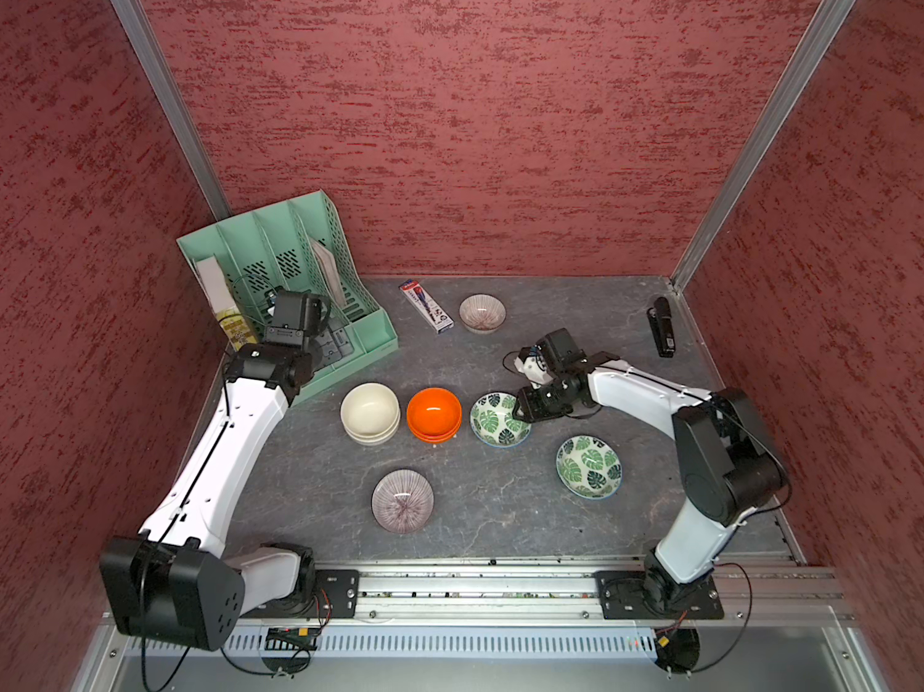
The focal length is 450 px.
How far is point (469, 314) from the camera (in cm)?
112.3
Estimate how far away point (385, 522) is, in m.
0.807
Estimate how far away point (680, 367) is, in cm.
105.9
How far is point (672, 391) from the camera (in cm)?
56.1
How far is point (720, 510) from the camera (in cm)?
48.6
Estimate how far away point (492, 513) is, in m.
0.843
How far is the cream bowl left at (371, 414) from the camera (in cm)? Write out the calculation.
Opposite edges: (371, 381), (371, 448)
Real size ~ 13.1 cm
Size in pixels = 448 - 381 = 67 px
Depth = focal length * real size / size in pixels = 450 * 13.1 / 67 = 88.0 cm
